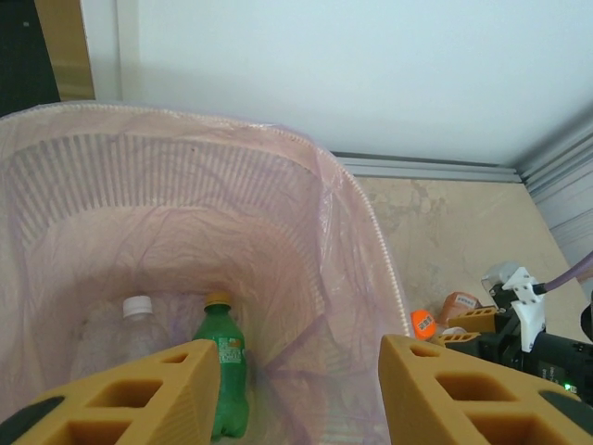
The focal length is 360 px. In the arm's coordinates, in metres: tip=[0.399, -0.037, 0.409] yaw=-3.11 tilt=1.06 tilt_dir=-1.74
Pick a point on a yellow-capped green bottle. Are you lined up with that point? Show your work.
Yellow-capped green bottle: at (219, 328)
Where the gripper would land if lowered straight down: (177, 427)
Error right in the picture ~ 0.024 m
Error up in the picture ~ 0.097 m
Picture right, in the arm's axes = (cos(yaw), sin(yaw)) = (cos(-3.11), sin(-3.11)) = (-1.000, -0.032)
Picture up, in the arm's axes = (-sin(yaw), cos(yaw)) = (0.032, -1.000)
Move = error right * picture right + error up * picture up = 0.024 * (-1.000, -0.032) + 0.097 * (0.032, -1.000) = (-0.021, -0.098) m
Goal = tip + move = (0.399, -0.037) + (-0.021, -0.098) = (0.378, -0.135) m
Distance to move = sqrt((-0.021)**2 + (-0.098)**2) = 0.100 m
Lined up (within 0.02 m)? 0.100 >= 0.02, so no
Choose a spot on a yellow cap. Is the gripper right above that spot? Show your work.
Yellow cap: at (219, 297)
Where the gripper would land if lowered straight down: (177, 427)
Error right in the picture ~ 0.022 m
Error up in the picture ~ 0.140 m
Picture right, in the arm's axes = (cos(yaw), sin(yaw)) = (cos(-3.11), sin(-3.11)) = (-1.000, -0.032)
Picture up, in the arm's axes = (-sin(yaw), cos(yaw)) = (0.032, -1.000)
Move = error right * picture right + error up * picture up = 0.022 * (-1.000, -0.032) + 0.140 * (0.032, -1.000) = (-0.018, -0.141) m
Goal = tip + move = (0.399, -0.037) + (-0.018, -0.141) = (0.381, -0.178) m
Distance to move = sqrt((-0.018)**2 + (-0.141)**2) = 0.142 m
Lined up (within 0.02 m)? 0.142 >= 0.02, so no
